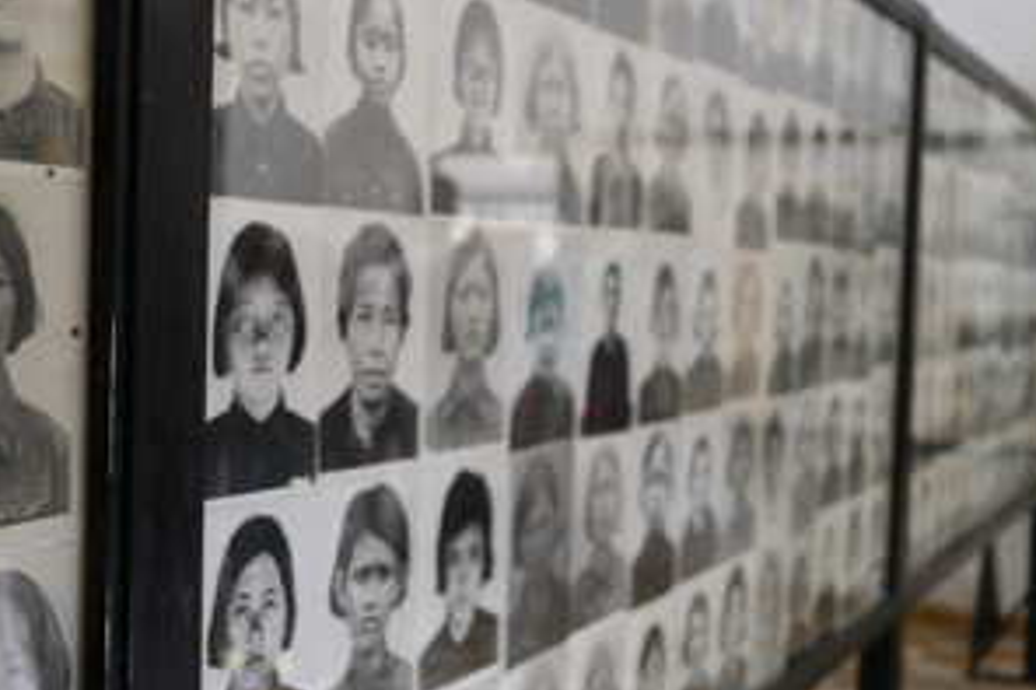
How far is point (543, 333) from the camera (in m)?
1.89
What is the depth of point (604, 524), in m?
2.08
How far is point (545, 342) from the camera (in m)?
1.89
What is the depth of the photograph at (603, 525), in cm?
208.6
